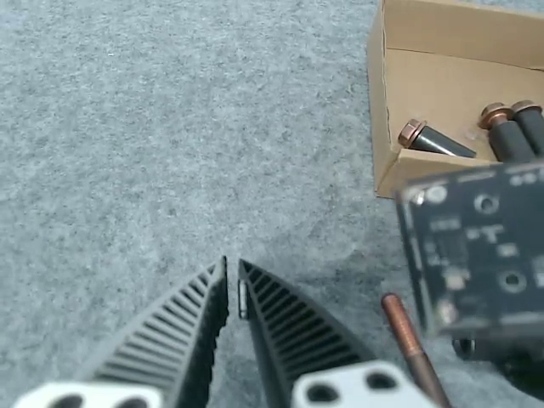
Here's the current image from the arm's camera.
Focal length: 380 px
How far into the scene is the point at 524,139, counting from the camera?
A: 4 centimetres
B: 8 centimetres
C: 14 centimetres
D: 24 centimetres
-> D
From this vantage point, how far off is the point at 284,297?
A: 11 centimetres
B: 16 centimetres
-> A
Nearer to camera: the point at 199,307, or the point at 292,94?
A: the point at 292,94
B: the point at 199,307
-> B
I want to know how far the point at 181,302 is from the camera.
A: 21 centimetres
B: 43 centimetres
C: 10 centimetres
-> C
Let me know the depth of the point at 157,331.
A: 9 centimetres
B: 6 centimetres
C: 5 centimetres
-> A
